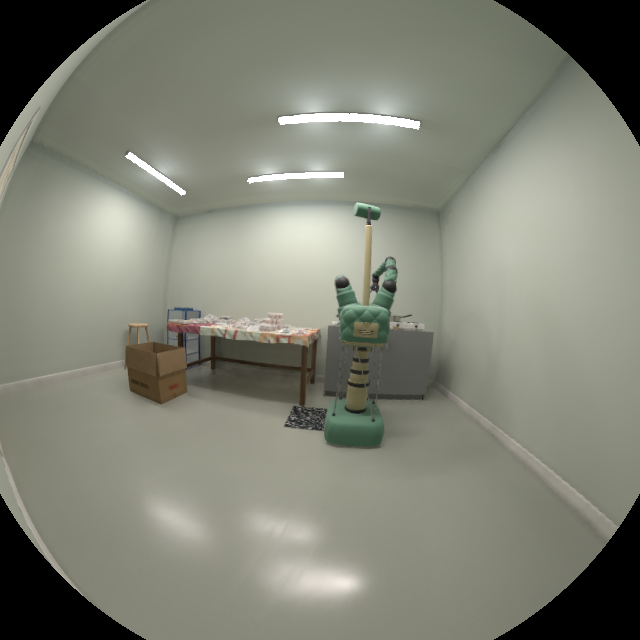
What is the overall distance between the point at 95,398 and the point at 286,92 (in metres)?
3.160

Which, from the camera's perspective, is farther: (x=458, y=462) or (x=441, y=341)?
(x=441, y=341)

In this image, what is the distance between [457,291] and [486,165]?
152.9 centimetres

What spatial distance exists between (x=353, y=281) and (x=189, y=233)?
289.6 cm

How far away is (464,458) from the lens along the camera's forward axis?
1.086 m

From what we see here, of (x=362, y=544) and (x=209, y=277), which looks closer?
(x=362, y=544)

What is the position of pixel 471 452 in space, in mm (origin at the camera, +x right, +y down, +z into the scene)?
(1116, 976, 1135)

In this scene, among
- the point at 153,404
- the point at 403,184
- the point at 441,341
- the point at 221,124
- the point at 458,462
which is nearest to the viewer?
the point at 458,462

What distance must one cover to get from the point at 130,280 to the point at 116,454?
8.765 ft

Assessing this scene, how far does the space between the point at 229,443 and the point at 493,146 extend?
3329mm

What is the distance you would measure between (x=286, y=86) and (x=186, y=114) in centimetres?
91.0

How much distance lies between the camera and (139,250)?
8.089ft

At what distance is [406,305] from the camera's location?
2.795 metres

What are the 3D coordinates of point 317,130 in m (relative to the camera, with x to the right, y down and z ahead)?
(-0.023, -1.710, 1.461)

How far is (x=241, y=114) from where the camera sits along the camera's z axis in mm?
1191

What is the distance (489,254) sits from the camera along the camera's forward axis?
5.236 ft

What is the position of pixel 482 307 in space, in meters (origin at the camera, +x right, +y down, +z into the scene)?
(1.606, -0.124, 1.754)

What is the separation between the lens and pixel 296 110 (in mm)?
1205

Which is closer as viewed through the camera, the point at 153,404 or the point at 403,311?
the point at 153,404

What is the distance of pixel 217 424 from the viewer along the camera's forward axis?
59.20 inches

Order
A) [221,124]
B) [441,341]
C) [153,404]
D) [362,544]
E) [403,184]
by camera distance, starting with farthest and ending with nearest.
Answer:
[441,341]
[403,184]
[153,404]
[221,124]
[362,544]

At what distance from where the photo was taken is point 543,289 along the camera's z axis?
927 mm

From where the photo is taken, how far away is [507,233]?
1.280 m
